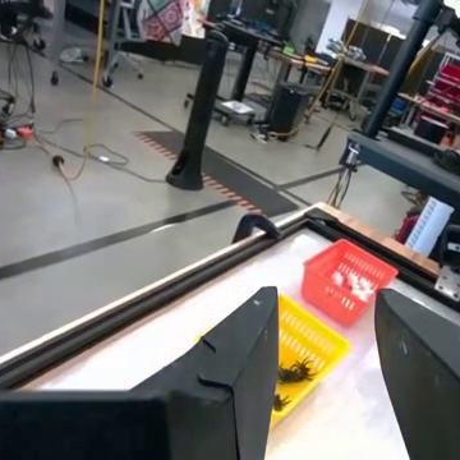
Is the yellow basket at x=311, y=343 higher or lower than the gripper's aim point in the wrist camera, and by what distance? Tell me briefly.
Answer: Looks like 236 mm down.
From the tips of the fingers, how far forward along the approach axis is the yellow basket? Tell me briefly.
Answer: Approximately 325 mm.
